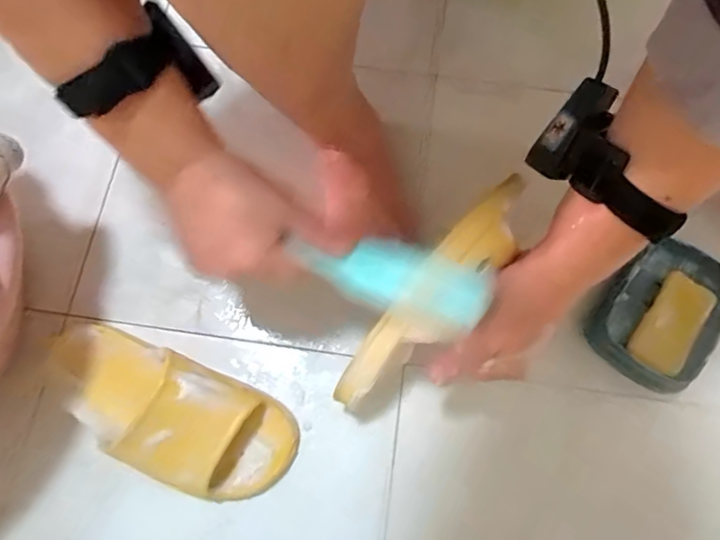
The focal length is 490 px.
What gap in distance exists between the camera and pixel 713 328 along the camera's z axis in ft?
1.474

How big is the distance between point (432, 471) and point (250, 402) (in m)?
0.176

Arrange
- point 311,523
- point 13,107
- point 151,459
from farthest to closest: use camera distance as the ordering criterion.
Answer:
point 13,107
point 311,523
point 151,459

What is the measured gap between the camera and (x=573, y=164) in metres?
0.330

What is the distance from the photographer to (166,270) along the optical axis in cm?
48.9

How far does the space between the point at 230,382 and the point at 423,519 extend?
207 mm

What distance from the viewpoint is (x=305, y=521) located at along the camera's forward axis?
0.424m

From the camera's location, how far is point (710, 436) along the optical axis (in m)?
0.463

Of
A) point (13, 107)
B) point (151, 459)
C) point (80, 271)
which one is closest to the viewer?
point (151, 459)

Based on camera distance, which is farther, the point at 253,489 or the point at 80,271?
the point at 80,271

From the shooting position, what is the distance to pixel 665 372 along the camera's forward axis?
0.432m

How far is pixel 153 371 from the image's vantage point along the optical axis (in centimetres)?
40.3

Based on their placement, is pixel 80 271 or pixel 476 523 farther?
pixel 80 271

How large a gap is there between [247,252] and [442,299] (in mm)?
138

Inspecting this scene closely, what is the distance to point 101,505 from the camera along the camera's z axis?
0.433m

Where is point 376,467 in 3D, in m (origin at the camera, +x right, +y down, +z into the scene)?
(0.015, 0.177, 0.438)

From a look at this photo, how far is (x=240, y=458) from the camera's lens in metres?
0.419

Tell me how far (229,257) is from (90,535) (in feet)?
0.956

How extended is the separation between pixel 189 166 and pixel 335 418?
0.259 meters

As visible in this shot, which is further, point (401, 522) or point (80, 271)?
point (80, 271)

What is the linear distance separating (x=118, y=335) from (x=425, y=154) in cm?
36.1

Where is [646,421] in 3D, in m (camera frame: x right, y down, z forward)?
(0.268, 0.142, 0.460)

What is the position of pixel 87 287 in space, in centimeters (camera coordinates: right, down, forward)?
(-27.2, 1.8, 48.8)
